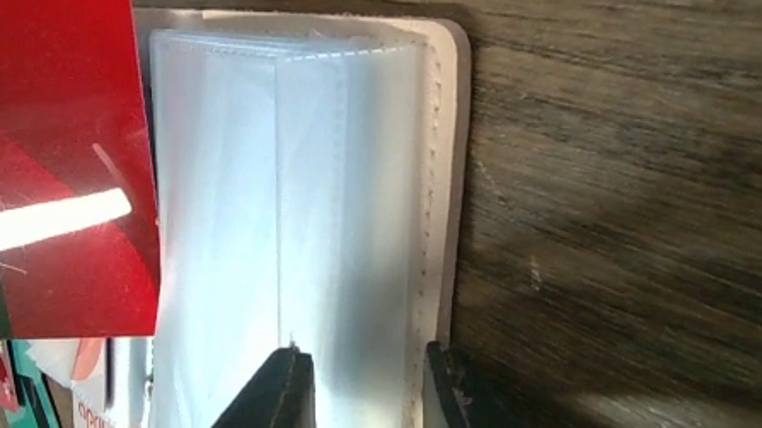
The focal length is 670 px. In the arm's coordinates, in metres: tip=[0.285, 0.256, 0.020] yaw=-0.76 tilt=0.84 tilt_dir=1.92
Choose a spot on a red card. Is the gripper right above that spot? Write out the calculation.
Red card: at (33, 246)
Where the gripper would land: (386, 380)
Gap right in the image ≈ -0.083 m
Gap up in the image ≈ 0.009 m
Image right, in the arm's axes = (cos(yaw), sin(yaw)) = (cos(-0.76), sin(-0.76)) = (0.725, -0.689)
Image up, in the arm's axes = (-sin(yaw), cos(yaw)) = (0.689, 0.725)
Move = gap right × image right + gap up × image up = -0.083 × (0.725, -0.689) + 0.009 × (0.689, 0.725) = (-0.054, 0.064) m
New position = tip + move = (0.285, 0.256) + (-0.054, 0.064) = (0.231, 0.320) m
Length of the move = √((-0.054)² + 0.064²) = 0.084 m
Lined up (within 0.02 m)? 0.084 ≥ 0.02, so no
